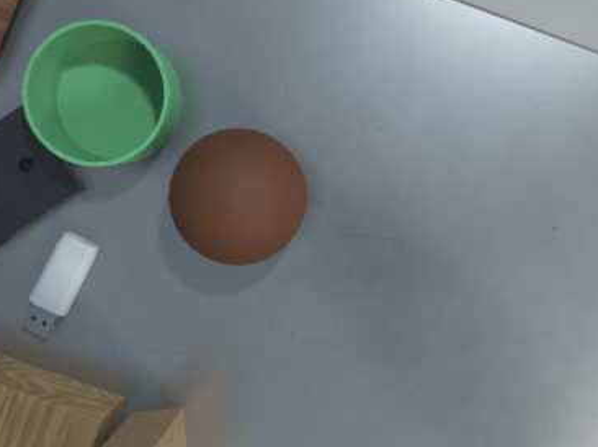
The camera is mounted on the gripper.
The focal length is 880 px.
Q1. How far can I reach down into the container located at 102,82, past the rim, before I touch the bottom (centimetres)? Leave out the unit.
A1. 3.1

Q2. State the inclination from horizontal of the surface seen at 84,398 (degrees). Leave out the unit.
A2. 90

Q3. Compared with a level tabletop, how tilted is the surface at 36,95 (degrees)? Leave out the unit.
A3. 88

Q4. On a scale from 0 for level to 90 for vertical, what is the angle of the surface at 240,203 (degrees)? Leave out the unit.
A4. 10

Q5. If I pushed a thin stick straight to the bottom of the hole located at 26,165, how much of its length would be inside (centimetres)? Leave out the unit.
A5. 0.6

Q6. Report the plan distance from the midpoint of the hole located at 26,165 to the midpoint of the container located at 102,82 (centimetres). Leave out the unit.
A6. 4.8

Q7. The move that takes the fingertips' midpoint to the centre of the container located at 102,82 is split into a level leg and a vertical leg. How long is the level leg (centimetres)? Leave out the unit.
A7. 13.4

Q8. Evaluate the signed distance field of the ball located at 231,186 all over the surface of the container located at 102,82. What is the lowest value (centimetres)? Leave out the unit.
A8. 1.3

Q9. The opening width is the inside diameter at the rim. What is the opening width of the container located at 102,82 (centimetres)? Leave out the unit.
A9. 5.6

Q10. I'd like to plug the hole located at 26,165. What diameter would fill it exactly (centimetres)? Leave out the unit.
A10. 0.7

